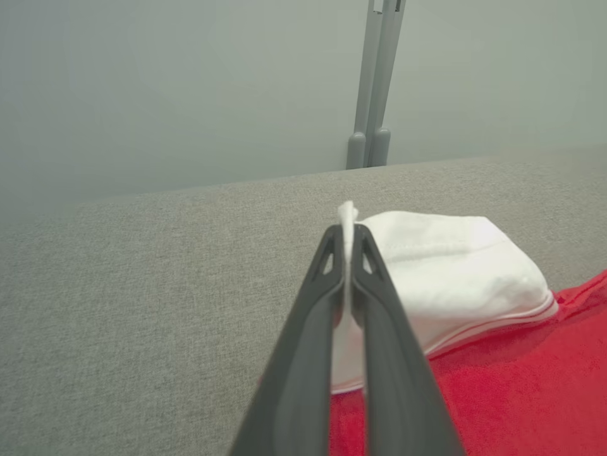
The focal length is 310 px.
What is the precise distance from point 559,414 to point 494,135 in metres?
0.752

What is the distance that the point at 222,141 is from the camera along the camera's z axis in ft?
1.933

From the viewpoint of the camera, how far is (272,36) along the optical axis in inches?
18.84

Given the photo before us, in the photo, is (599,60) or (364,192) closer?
(364,192)

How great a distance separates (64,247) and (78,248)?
0.012 meters

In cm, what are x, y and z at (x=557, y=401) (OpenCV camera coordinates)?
(14.5, 10.0, 15.8)

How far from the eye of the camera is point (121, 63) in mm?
453

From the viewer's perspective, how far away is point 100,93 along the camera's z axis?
47.5 cm

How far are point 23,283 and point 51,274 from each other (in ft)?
0.059

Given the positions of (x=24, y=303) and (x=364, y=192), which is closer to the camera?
(x=24, y=303)

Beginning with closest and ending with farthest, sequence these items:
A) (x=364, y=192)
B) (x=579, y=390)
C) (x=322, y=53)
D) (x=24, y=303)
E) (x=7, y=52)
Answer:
(x=579, y=390) < (x=24, y=303) < (x=364, y=192) < (x=7, y=52) < (x=322, y=53)

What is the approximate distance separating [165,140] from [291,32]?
0.928 ft

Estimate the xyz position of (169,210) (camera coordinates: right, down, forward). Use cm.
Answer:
(-11.6, -1.6, 28.2)

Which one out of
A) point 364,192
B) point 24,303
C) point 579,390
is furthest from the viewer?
point 364,192

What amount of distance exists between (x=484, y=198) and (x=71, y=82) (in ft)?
1.853

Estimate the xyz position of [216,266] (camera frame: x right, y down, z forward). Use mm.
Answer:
(-63, 29, 236)

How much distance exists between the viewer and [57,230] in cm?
26.8

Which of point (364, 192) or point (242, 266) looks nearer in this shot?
point (242, 266)

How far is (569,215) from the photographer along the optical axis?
27.5 cm

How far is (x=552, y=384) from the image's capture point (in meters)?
0.164

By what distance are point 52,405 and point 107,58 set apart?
0.450m

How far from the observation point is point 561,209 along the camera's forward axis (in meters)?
0.282

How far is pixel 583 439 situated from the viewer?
0.145 metres
